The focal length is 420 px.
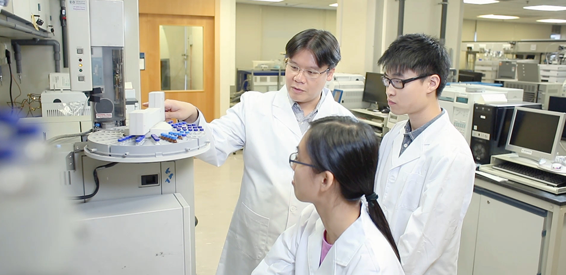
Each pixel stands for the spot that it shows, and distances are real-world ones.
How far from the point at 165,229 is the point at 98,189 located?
0.24m

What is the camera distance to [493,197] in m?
2.39

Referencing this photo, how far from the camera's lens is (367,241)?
94 centimetres

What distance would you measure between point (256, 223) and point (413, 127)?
645 millimetres

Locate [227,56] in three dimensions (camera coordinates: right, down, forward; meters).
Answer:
(-0.77, -1.11, 5.75)

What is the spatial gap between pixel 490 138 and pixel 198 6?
424 centimetres

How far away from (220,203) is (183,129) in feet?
8.48

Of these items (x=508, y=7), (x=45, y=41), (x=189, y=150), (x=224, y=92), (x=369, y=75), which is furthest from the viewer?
(x=508, y=7)

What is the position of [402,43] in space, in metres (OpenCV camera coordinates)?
(0.40, -0.31, 1.38)

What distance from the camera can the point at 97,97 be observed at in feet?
4.57

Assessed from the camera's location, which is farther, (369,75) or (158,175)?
(369,75)

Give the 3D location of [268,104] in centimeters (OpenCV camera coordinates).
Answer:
(-6, -12, 155)

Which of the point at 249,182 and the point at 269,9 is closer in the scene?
the point at 249,182

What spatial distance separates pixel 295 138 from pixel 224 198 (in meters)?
2.59

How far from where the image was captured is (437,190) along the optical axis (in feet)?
4.17

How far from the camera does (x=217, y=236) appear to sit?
3.10m

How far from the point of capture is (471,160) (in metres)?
1.33

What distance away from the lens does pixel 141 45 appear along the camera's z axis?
5469 millimetres

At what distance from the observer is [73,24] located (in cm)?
127

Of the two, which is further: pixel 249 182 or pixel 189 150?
pixel 249 182

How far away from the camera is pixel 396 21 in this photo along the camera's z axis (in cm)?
461

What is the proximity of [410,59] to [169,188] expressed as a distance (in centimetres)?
90

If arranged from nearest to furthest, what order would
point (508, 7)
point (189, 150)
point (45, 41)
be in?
point (189, 150)
point (45, 41)
point (508, 7)
